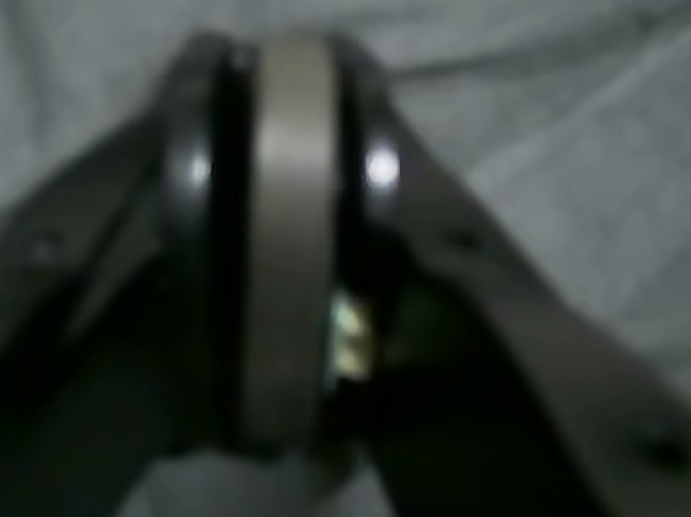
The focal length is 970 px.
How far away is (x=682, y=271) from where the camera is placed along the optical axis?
193 millimetres

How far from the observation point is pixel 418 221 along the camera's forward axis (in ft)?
0.302

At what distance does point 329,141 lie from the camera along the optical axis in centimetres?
9.9

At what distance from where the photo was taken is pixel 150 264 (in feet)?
0.323

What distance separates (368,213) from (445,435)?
0.022 metres

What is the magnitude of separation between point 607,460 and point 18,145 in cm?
7.2

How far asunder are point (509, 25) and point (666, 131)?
0.044m

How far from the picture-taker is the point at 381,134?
0.101m

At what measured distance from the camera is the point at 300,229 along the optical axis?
0.099 m

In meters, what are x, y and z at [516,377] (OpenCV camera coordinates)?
(0.013, 0.009, 0.075)

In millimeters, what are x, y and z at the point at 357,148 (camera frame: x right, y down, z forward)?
(1, -12, 101)

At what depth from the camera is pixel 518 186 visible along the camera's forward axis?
163 millimetres

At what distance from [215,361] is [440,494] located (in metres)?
0.028

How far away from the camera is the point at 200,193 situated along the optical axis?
0.097 m

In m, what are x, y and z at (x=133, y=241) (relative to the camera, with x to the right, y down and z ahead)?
(-0.021, -0.002, 0.095)

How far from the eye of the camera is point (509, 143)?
161 mm
